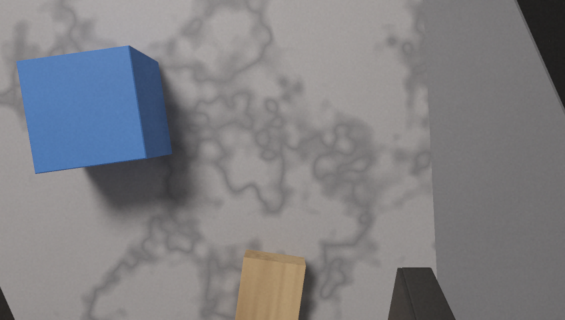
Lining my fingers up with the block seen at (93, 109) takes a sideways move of 4.0 centimeters left.
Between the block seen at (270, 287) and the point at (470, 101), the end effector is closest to the block seen at (270, 287).
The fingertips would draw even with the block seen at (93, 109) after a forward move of 6.1 centimeters.
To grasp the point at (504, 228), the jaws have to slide right.
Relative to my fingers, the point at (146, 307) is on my left.
